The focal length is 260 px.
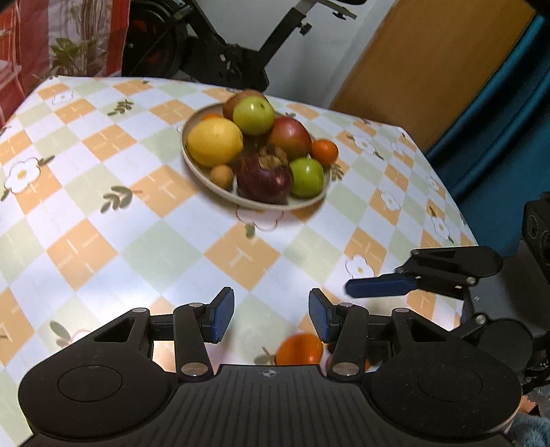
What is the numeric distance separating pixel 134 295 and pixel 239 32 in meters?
1.265

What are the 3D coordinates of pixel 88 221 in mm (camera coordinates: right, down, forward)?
(-172, -10, 200)

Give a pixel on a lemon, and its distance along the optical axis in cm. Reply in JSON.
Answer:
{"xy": [214, 141], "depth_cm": 24.4}

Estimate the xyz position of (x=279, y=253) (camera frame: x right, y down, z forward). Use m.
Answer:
(0.010, 0.021, 0.260)

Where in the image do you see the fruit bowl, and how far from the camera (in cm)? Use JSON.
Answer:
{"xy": [261, 203], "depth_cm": 25.4}

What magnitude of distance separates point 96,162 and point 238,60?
0.889 m

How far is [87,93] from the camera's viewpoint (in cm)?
28.7

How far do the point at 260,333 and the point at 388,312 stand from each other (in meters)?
0.159

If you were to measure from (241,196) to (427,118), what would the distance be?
614 millimetres

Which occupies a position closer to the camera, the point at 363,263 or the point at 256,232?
the point at 256,232

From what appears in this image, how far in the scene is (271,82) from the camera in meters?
1.143

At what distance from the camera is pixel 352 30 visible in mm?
839

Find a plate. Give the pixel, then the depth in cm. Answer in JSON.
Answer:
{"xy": [192, 161], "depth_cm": 25.1}

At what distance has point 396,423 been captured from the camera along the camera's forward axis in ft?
0.125

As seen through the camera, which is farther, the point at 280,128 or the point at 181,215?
the point at 280,128

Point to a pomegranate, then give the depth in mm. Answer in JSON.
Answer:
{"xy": [263, 175], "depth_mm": 238}

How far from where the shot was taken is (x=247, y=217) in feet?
0.880

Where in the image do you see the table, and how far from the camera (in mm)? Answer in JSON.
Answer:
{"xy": [103, 240], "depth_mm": 198}

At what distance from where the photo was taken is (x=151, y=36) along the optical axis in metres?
0.748

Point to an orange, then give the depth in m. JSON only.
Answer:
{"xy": [299, 349], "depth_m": 0.181}

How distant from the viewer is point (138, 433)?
3.5 cm

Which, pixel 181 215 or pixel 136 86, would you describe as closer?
pixel 181 215

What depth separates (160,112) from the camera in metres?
0.311
